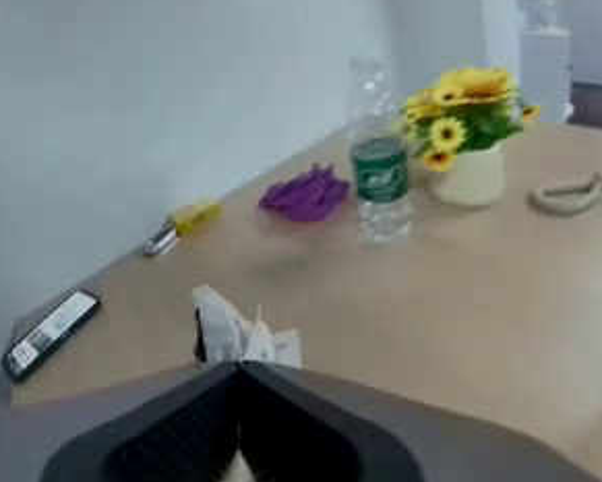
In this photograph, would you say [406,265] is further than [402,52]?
No

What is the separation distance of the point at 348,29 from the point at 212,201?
0.600 metres

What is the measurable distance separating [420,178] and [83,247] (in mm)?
594

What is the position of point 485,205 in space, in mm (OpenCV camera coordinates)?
(254, -44, 409)

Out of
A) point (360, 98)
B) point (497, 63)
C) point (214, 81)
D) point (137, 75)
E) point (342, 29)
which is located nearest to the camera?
point (360, 98)

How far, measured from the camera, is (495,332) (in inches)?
10.52

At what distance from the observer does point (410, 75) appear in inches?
39.04

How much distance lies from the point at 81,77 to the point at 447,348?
60.6 cm

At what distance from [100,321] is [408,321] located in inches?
15.89

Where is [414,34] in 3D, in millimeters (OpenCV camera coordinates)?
(399, -669, 901)

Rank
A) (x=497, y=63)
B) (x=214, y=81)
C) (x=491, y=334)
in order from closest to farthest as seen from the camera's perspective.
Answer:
(x=491, y=334) → (x=214, y=81) → (x=497, y=63)

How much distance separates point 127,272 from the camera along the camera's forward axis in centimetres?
47.8

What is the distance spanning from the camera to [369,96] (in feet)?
0.996

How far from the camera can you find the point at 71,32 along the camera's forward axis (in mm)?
343

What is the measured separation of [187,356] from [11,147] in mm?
418

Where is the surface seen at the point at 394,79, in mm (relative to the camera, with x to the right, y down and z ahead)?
(316, -514, 938)

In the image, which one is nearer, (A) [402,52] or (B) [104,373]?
(B) [104,373]

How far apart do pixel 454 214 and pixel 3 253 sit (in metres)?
0.698

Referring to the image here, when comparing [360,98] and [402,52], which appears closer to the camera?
[360,98]

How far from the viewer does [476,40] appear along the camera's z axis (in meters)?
0.808

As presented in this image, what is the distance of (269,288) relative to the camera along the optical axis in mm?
378

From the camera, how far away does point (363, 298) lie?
336mm

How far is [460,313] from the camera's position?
293 mm
